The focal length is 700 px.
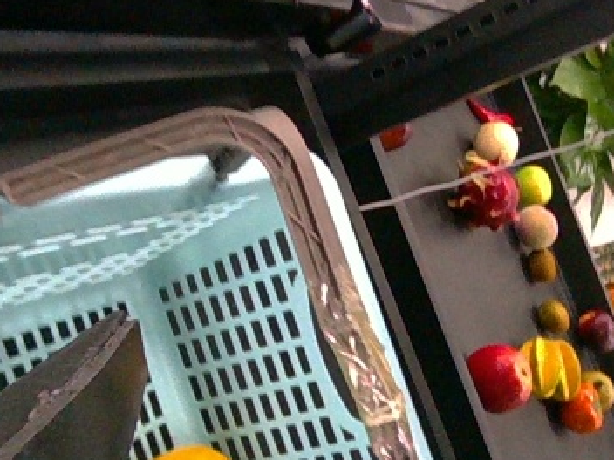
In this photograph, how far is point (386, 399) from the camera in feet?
0.827

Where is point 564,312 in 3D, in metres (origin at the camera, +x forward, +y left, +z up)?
(1.278, -0.483, -0.155)

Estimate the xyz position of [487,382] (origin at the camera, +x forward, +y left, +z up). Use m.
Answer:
(0.961, -0.253, -0.213)

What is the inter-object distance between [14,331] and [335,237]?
1.036ft

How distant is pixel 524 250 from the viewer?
1326 millimetres

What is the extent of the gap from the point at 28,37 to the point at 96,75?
0.056m

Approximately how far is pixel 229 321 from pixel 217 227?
75 mm

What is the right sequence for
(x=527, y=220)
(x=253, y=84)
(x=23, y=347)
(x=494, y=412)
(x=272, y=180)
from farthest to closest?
(x=527, y=220) → (x=494, y=412) → (x=253, y=84) → (x=23, y=347) → (x=272, y=180)

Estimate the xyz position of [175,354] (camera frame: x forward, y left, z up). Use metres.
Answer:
(0.570, 0.105, -0.100)

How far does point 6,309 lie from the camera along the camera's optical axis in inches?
19.34

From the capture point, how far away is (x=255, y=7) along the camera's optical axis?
0.601m

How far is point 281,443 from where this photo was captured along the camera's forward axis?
537mm

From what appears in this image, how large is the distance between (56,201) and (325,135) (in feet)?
1.591

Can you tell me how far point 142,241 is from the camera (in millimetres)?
464

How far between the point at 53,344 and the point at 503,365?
651 millimetres

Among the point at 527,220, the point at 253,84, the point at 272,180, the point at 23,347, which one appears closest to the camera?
the point at 272,180

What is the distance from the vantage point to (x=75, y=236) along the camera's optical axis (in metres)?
0.374

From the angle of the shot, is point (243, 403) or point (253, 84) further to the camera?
point (253, 84)

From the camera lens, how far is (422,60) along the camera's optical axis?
2.276 ft

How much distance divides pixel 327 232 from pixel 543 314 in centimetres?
111.6

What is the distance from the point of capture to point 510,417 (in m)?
1.072

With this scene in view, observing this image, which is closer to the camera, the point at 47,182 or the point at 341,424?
the point at 47,182
